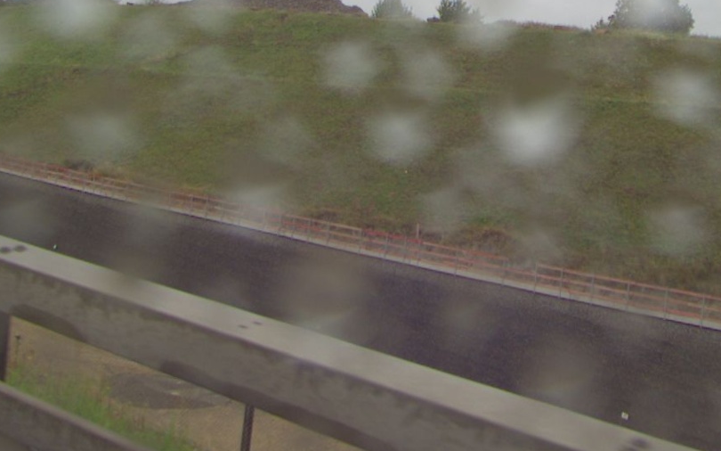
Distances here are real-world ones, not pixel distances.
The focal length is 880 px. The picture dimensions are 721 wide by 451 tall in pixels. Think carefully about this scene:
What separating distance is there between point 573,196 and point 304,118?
2783cm

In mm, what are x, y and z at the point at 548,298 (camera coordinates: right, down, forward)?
(9464, 3467, 43853)

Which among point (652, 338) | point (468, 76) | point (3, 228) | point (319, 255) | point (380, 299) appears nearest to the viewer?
point (652, 338)

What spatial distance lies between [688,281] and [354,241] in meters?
19.1

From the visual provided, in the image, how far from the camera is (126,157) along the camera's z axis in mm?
76881

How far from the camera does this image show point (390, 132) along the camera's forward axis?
64.9 metres

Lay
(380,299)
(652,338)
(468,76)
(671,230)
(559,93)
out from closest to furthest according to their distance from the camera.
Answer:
(652,338) < (671,230) < (380,299) < (559,93) < (468,76)

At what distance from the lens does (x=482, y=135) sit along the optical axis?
6020 centimetres

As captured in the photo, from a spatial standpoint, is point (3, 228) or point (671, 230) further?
point (3, 228)

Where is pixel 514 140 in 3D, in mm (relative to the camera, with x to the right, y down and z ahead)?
(10415, -5527, 58497)

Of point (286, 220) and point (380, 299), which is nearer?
point (380, 299)

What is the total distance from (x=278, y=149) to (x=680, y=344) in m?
37.4

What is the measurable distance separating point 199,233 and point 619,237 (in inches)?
1139

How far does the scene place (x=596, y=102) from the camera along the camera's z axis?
192 ft

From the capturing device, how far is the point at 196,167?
7038cm

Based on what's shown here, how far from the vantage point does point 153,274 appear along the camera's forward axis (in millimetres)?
64475

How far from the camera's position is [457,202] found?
54.4 metres

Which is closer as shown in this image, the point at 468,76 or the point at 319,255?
the point at 319,255

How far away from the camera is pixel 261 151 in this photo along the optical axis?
2719 inches

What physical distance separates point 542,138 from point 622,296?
16.1 m

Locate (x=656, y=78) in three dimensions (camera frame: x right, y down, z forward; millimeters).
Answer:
(21772, -10308, 62346)

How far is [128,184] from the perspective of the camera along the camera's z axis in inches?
2845

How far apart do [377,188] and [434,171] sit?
155 inches
